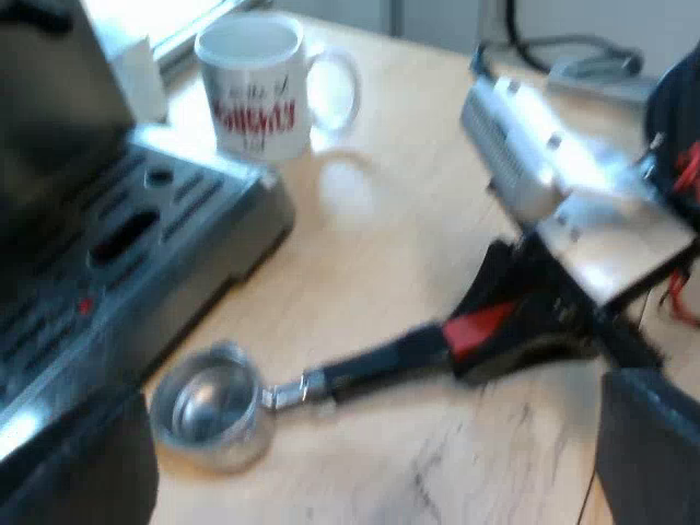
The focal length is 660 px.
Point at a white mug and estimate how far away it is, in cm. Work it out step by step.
Position in the image: (256, 65)
Edge pixels: (208, 99), (353, 64)
Apparent size = sqrt((353 - 208)^2 + (99 - 64)^2) = 149 px
Real size: about 11.6 cm
Depth = focal length * real size / apparent size = 660 * 11.6 / 149 = 51.4 cm
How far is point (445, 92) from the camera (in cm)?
62.4
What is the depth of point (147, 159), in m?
0.460
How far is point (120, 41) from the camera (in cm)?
53.3
